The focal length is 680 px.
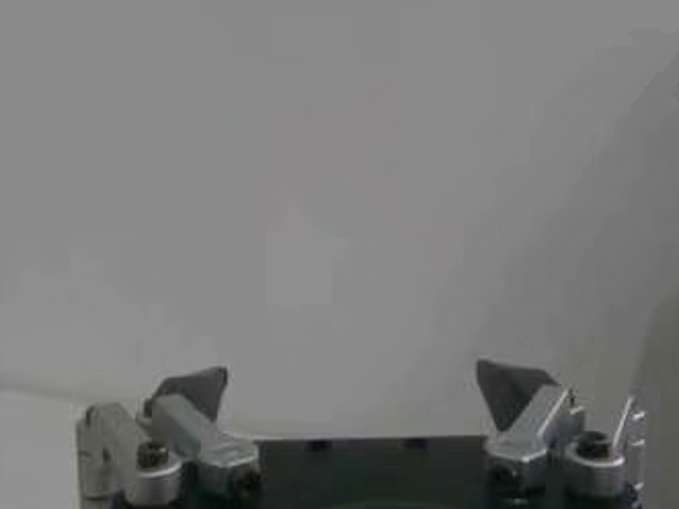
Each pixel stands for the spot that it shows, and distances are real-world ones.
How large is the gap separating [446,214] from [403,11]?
0.175 m

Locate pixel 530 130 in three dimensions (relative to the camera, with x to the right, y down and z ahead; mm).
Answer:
(166, -108, 584)

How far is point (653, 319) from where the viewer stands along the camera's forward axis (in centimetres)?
60.7

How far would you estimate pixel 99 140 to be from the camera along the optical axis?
0.542 meters

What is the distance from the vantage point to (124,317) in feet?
1.821

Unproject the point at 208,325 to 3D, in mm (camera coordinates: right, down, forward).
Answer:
(-109, 58, 563)

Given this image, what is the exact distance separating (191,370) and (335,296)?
0.134 meters

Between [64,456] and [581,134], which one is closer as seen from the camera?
[64,456]

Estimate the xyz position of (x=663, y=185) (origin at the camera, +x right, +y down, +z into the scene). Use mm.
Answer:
(290, -62, 602)

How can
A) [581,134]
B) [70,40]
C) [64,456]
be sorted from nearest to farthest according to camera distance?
[64,456]
[70,40]
[581,134]

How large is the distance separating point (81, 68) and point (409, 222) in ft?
0.971

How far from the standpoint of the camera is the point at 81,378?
0.555 metres

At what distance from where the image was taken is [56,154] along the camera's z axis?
53.9 cm

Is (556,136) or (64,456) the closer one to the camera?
(64,456)

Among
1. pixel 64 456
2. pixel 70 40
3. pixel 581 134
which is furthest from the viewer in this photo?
pixel 581 134

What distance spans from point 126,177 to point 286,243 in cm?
14.0

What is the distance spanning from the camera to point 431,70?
0.569m

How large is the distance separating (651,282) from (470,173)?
0.193 m

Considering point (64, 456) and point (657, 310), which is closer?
point (64, 456)

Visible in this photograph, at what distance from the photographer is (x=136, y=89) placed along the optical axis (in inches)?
21.32

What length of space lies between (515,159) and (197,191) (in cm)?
27.3

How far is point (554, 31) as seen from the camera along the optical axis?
0.580 metres

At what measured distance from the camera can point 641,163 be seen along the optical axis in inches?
23.58
